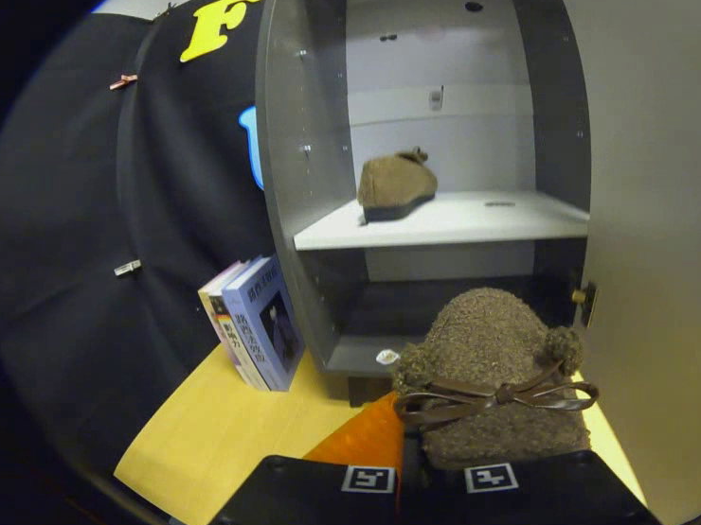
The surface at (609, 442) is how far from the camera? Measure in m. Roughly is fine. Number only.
0.22
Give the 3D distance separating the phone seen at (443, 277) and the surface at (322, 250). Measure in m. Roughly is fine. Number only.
No phone visible.
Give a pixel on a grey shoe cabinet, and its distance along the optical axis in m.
(292, 140), 0.33 m
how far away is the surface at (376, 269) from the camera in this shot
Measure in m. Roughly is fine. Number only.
0.64
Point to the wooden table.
(225, 433)
